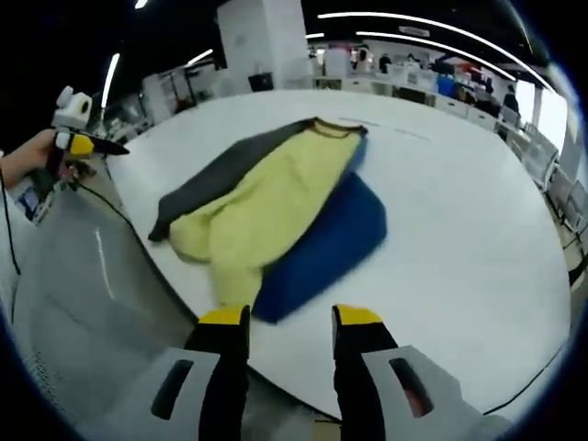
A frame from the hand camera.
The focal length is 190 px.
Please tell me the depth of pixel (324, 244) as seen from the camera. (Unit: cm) 18.9
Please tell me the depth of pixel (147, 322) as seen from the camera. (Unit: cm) 17.0
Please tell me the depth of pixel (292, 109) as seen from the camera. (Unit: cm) 65.4
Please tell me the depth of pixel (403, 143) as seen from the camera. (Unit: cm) 36.5
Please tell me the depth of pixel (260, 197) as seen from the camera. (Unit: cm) 26.6
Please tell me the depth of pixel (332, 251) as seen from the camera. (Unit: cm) 18.4
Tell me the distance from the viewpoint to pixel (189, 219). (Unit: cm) 22.7
